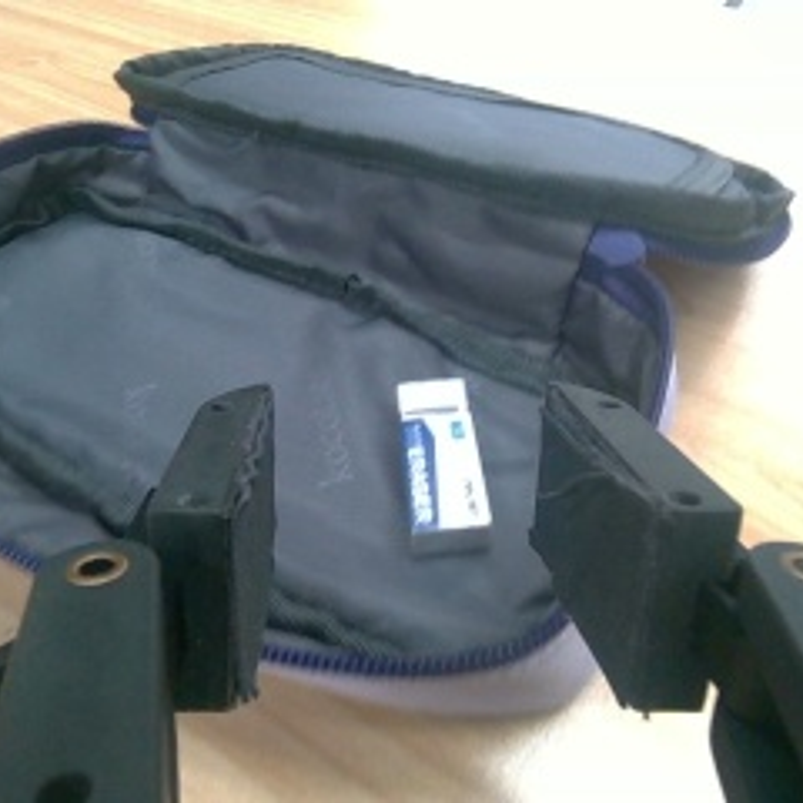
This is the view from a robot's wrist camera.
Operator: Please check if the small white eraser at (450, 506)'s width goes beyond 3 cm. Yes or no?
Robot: no
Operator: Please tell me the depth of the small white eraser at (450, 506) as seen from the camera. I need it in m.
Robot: The camera is 0.16 m from the small white eraser at (450, 506).
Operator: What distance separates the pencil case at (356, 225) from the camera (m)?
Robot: 0.22 m, roughly.
